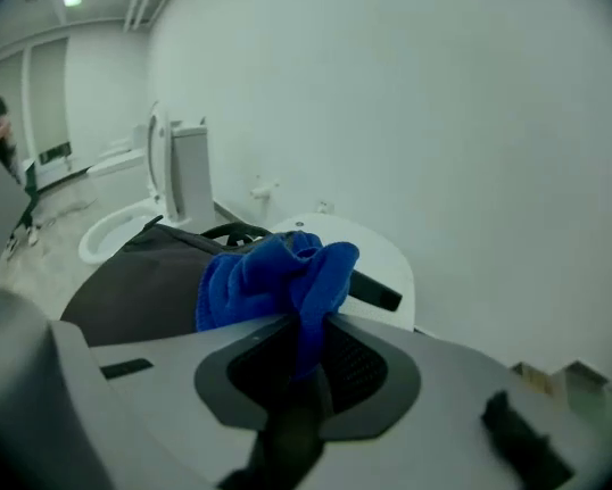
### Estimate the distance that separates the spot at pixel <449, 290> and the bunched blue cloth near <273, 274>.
My estimate is 673 millimeters.

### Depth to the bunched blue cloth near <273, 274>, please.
It's 107 millimeters away.

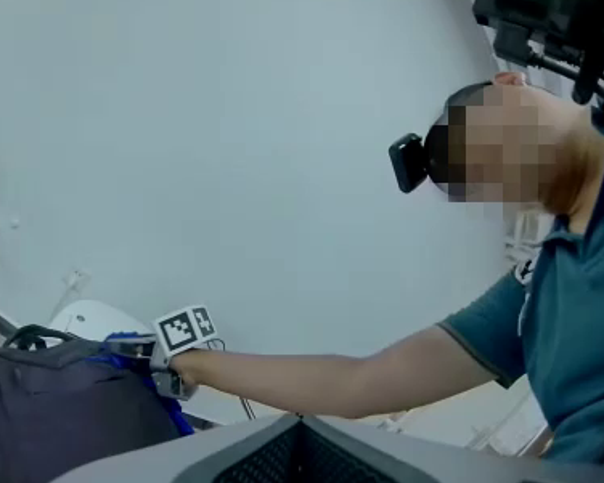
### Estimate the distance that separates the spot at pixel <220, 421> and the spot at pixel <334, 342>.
My estimate is 773 millimeters.

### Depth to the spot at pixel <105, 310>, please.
It's 542 millimeters away.

